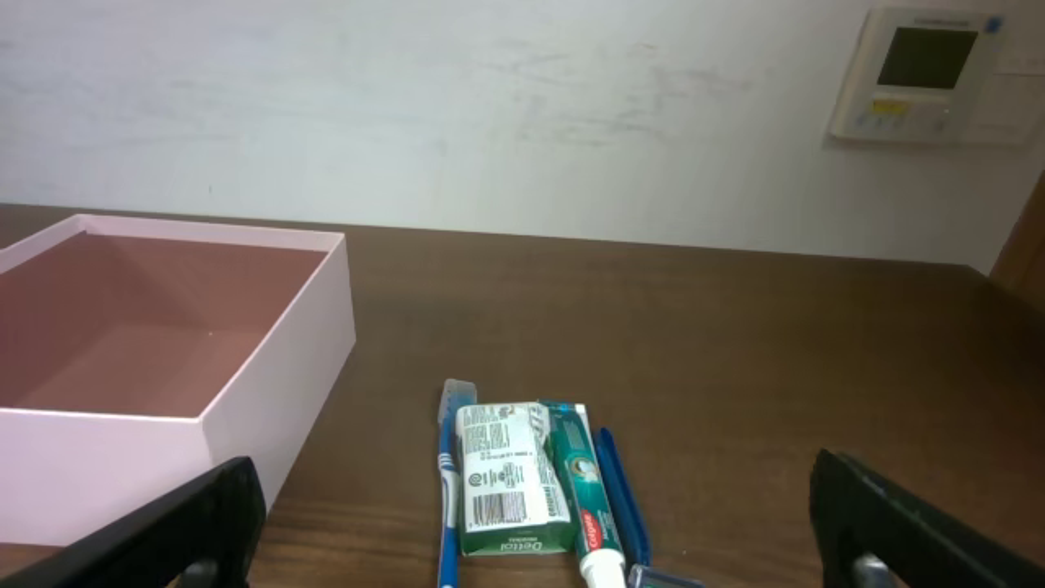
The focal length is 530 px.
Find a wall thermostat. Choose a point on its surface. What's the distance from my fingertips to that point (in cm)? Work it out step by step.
Where the fingertips would meet: at (516, 486), depth ≈ 9.5 cm
Wall thermostat: at (926, 74), depth ≈ 53.5 cm
Forward = object depth - fingertip depth = 53.5 - 9.5 = 44.0 cm
Right of the fingertips ≈ 41.7 cm
Down from the fingertips ≈ -25.7 cm
Straight-line distance = √(forward² + right² + down²) = √(44.0² + 41.7² + (-25.7)²) = 65.8 cm
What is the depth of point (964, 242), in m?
0.63
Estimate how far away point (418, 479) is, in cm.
30.5
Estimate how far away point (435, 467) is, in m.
0.31
